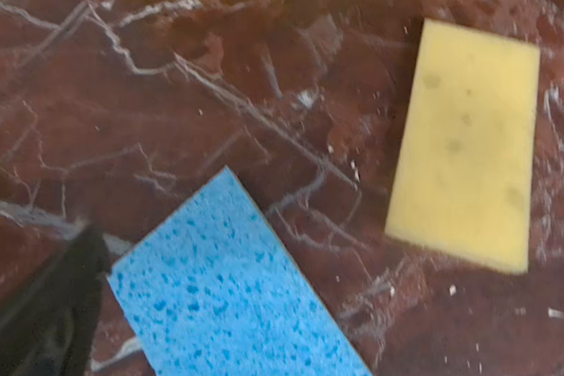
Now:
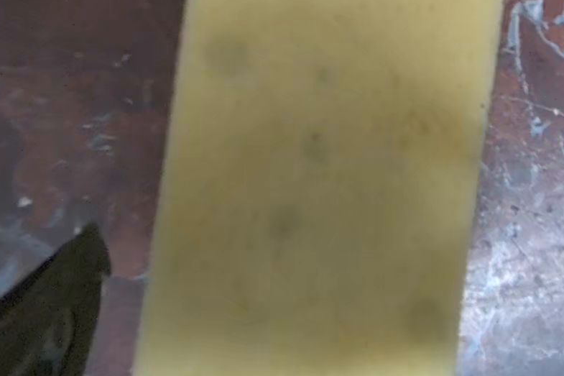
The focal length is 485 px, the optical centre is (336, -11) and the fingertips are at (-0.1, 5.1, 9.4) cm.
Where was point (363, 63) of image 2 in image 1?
[483, 90]
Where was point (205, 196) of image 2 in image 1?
[424, 131]
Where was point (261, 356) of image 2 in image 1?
[445, 199]
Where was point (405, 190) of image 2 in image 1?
[503, 140]
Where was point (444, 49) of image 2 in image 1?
[516, 88]
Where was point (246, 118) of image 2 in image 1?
[440, 104]
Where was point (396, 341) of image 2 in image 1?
[501, 203]
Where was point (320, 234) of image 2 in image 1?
[470, 153]
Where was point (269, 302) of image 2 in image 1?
[449, 177]
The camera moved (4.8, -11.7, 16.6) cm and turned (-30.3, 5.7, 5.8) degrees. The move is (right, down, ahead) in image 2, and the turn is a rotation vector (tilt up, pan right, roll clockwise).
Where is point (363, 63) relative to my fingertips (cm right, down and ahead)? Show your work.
In image 1: (483, 90)
Lens distortion: small
Without the rotation = (483, 90) rotated by (30.3, -5.7, -5.8) degrees = (432, -186)
Shift in y = -186 - 63 = -249 px
Pixels from centre = -186 - (-11) = -175 px
Depth = (focal length × move down - pixels from centre × move ahead) / shift = (485 × (-11.7) - (-175) × 16.6) / (-249) = (-5674.5 - (-2905)) / (-249) = -2769.5 / (-249) = 11.1 cm
Right of the camera = (x - centre x) × depth / focal length = (363 - 336) × 11.1 / 485 = 0.6 cm
Down from the camera = (y - centre y) × depth / focal length = (63 - (-11)) × 11.1 / 485 = 1.7 cm
From the fingertips = (right, down, depth) - fingertips = (0.6, 1.7, 11.1) - (-0.1, 5.1, 9.4) = (0.7, -3.4, 1.7) cm
Would closing now pinch that exact spot? no
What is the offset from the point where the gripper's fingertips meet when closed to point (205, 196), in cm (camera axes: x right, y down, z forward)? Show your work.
In image 1: (424, 131)
Lens distortion: small
Without the rotation = (424, 131) rotated by (30.3, -5.7, -5.8) degrees = (374, -139)
Shift in y = -139 - 196 = -335 px
Pixels from centre = -139 - (-11) = -128 px
Depth = (focal length × move down - pixels from centre × move ahead) / shift = (485 × (-11.7) - (-128) × 16.6) / (-335) = (-5674.5 - (-2124.8)) / (-335) = -3549.7 / (-335) = 10.6 cm
Right of the camera ≈ -2.9 cm
Down from the camera ≈ 4.2 cm
From the fingertips = (right, down, depth) - fingertips = (-2.9, 4.2, 10.6) - (-0.1, 5.1, 9.4) = (-2.8, -0.9, 1.2) cm
Would closing now pinch that exact spot? maybe
